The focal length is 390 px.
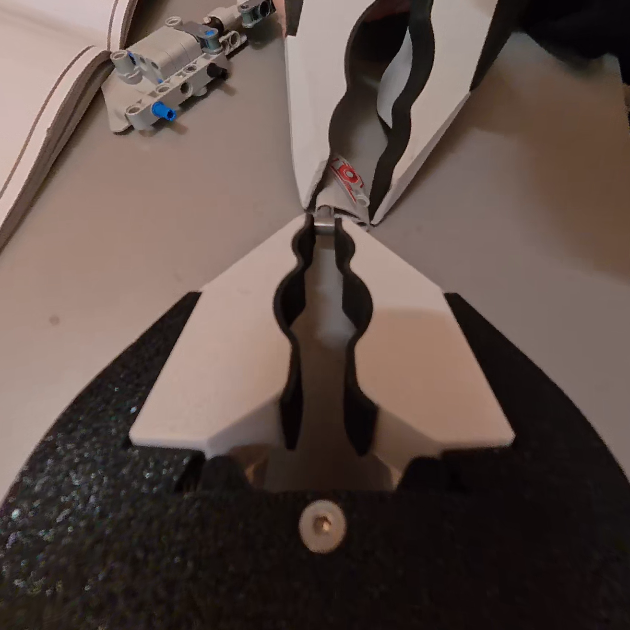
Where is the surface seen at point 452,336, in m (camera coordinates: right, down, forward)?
(0.030, 0.004, 0.085)

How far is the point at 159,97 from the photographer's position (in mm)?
152

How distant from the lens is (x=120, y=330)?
0.14 m

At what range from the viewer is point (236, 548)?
5.3 cm

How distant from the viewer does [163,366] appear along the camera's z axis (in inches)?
3.14

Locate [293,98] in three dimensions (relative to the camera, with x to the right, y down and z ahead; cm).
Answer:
(-0.8, -8.0, 13.3)

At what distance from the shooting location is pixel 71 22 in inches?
6.12

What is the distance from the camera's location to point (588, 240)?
0.632 ft

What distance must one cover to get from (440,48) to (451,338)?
0.11m

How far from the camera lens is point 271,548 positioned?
5.3 centimetres

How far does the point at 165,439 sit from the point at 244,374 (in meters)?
0.02

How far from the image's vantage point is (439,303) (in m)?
0.09

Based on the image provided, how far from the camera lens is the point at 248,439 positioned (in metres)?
0.07

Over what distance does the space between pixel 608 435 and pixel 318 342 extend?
131 mm

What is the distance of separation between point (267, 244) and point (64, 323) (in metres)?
0.08

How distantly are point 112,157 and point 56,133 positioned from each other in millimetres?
20

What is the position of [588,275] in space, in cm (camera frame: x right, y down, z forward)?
(13.6, -2.1, 18.8)

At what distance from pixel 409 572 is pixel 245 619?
1.9 cm
